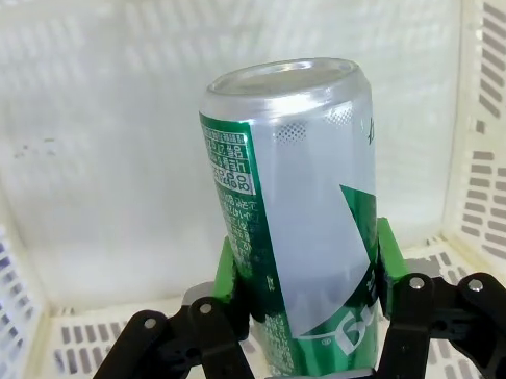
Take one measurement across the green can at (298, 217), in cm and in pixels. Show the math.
True span ≈ 4.6 cm
Edges: (226, 225), (376, 210)
Span in the image = √((376 - 226)² + (225 - 210)²) = 151 px
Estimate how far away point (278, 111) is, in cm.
9.2
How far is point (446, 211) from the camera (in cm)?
32.4
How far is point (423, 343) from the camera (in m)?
0.08
